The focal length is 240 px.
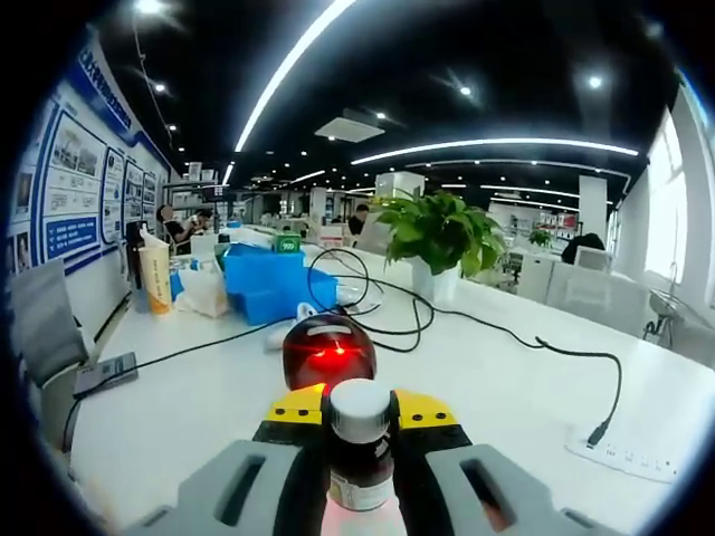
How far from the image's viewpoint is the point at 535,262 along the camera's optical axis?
220.4cm

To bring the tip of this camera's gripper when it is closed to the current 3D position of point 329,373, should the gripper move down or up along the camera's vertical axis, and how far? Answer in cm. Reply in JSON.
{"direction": "down", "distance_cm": 2.6}

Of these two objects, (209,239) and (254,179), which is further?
(254,179)

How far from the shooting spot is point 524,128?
2.516 meters

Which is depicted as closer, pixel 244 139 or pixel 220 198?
pixel 244 139

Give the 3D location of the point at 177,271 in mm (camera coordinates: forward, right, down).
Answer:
(449, -479, -8)

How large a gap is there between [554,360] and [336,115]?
4.202 metres

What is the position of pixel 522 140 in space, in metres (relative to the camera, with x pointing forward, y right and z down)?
(2.645, 2.385, -2.097)

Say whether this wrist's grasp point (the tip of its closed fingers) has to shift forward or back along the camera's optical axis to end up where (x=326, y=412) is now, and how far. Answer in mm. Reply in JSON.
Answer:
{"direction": "back", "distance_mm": 42}

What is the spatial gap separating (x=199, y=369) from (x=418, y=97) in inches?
141.42

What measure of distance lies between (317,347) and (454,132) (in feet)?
14.051

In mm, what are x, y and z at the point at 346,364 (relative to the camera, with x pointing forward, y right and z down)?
(187, -18, 75)

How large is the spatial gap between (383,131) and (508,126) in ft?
6.930

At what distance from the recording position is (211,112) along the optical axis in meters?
2.657

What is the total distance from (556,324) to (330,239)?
39.90 inches

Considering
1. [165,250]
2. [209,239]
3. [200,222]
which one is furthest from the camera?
[200,222]

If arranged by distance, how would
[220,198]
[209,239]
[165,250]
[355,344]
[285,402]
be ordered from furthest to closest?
[220,198] > [209,239] > [165,250] > [355,344] > [285,402]

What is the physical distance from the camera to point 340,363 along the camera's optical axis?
18.5 cm

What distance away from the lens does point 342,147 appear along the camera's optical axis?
15.408ft

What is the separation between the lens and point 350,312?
1.830ft

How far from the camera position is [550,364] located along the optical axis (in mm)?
335

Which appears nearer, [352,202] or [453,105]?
[453,105]

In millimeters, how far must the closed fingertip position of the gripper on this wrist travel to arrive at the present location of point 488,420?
226

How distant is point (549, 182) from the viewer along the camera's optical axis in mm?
3913

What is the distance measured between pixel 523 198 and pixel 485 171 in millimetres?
1120

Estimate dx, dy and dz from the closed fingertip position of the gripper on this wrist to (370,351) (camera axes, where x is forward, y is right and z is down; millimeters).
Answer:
(76, -10, 13)

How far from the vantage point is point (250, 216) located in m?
5.545
